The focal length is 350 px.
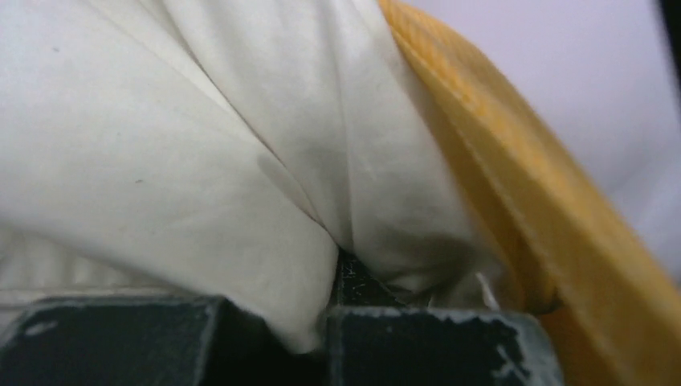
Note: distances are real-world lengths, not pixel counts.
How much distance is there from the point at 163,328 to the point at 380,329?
0.067ft

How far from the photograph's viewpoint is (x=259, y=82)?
4.00 inches

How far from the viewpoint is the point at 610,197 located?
19.61 inches

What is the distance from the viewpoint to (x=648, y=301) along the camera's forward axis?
80mm

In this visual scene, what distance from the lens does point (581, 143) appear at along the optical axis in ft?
1.554

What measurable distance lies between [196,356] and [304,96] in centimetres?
8.3

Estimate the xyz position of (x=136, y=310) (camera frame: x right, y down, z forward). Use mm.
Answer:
(-20, 11, 34)

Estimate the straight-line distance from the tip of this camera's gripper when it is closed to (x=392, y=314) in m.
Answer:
0.117

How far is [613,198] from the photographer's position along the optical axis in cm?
49.7

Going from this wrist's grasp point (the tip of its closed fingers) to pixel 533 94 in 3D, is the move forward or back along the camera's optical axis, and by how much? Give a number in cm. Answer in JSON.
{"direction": "forward", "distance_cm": 30.9}

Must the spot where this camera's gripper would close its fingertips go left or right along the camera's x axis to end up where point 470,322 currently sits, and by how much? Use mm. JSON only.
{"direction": "right", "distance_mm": 19}

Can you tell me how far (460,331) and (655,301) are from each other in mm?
79

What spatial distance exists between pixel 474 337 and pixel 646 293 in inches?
3.01

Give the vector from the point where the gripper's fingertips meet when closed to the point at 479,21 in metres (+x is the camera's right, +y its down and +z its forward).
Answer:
(0.182, -0.236, 0.283)

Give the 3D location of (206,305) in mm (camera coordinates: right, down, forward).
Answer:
(-13, 11, 34)

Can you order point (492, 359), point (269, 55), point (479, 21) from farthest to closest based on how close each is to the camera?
point (479, 21) → point (269, 55) → point (492, 359)

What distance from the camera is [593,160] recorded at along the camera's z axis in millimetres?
480

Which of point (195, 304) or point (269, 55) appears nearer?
point (195, 304)

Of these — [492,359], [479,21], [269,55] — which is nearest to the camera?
[492,359]

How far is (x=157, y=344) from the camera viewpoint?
3.1 centimetres

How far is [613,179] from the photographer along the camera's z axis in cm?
48.6

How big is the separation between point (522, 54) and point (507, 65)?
0.022m

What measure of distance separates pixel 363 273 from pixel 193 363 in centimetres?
6.7

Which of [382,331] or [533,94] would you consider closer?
[382,331]

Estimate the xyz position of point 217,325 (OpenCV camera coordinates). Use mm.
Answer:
(-11, 12, 32)

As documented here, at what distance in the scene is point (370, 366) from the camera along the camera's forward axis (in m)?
0.030

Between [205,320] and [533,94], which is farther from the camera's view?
[533,94]
